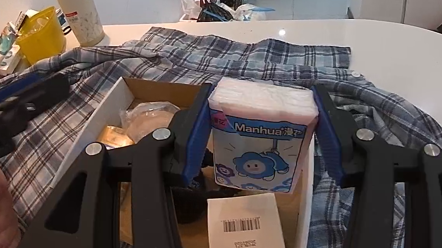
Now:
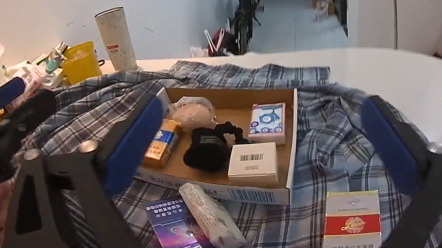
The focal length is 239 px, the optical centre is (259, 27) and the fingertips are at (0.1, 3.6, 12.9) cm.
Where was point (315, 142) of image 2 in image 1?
[338, 192]
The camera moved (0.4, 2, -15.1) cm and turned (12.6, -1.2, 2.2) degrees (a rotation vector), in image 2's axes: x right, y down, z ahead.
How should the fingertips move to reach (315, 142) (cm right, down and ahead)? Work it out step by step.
In image 1: (338, 192)
Lens distortion: too large to triangulate
Depth by eye ~ 27.7 cm
Right of the camera ~ 7.3 cm
Down from the camera ~ 14.8 cm
From the fingertips = (right, down, depth) - fingertips = (7.3, 14.8, 27.7) - (0.1, 3.6, 12.9) = (7.2, 11.2, 14.8) cm
Would closing now pinch that exact spot? no
